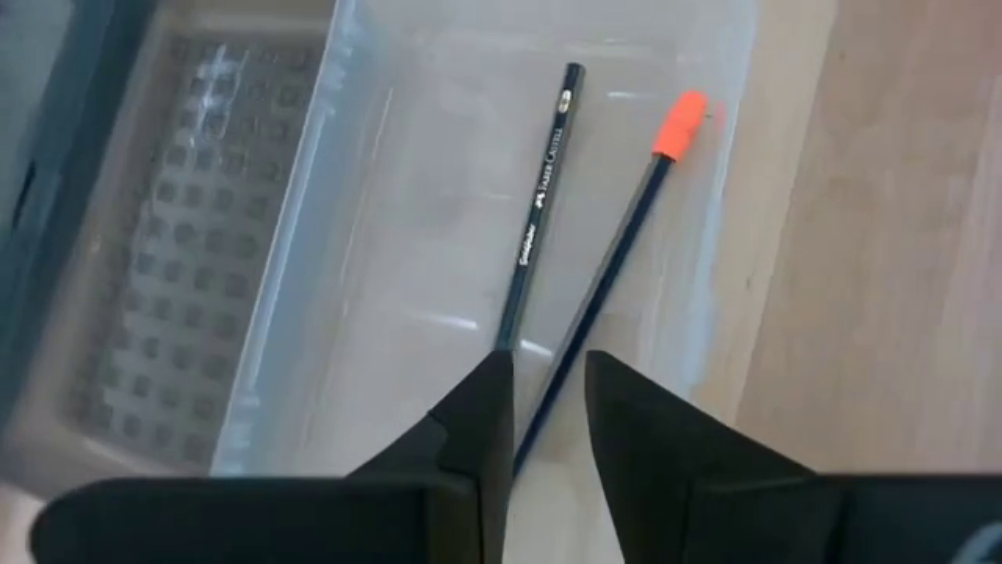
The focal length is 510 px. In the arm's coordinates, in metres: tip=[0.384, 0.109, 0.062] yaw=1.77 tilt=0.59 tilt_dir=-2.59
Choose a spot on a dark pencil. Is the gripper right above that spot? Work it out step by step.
Dark pencil: pixel (506, 329)
Where the gripper would land: (579, 381)
Gap right in the image ~ -0.024 m
Gap up in the image ~ 0.017 m
Image right, in the arm's axes = (cos(yaw), sin(yaw)) = (cos(1.77), sin(1.77)) = (-0.198, 0.980)
Image up, in the arm's axes = (-sin(yaw), cos(yaw)) = (-0.980, -0.198)
Move = gap right * image right + gap up * image up = -0.024 * (-0.198, 0.980) + 0.017 * (-0.980, -0.198) = (-0.012, -0.027) m
Target = tip + move = (0.384, 0.109) + (-0.012, -0.027) = (0.372, 0.082) m
Distance to move = sqrt((-0.012)**2 + (-0.027)**2) = 0.030 m
Lined up (within 0.02 m)? 0.030 >= 0.02, so no
